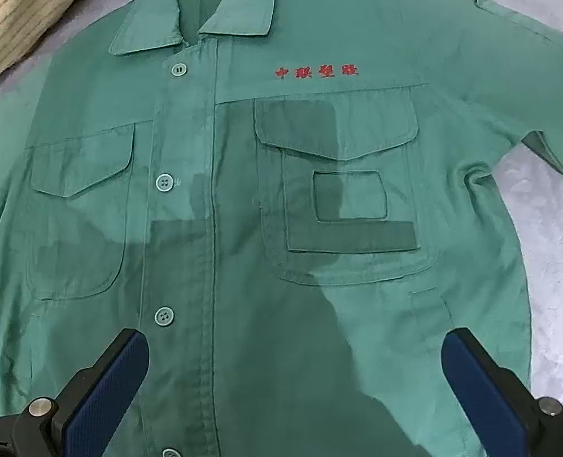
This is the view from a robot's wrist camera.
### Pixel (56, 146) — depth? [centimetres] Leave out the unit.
27.6

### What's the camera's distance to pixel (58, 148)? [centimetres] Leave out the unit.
27.5

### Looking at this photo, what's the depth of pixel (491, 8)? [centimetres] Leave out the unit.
25.9

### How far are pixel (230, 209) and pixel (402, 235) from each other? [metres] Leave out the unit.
0.126

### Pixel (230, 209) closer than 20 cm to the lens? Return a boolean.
False

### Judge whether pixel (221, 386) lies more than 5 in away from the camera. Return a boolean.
True

